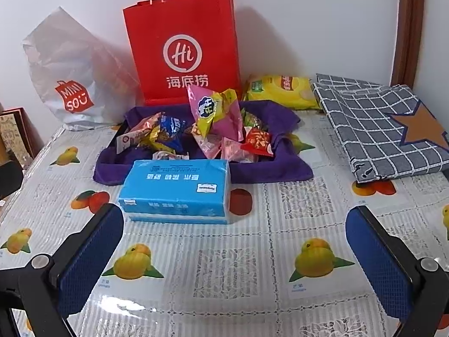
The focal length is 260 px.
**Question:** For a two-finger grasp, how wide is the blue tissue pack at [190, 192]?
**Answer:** 92mm

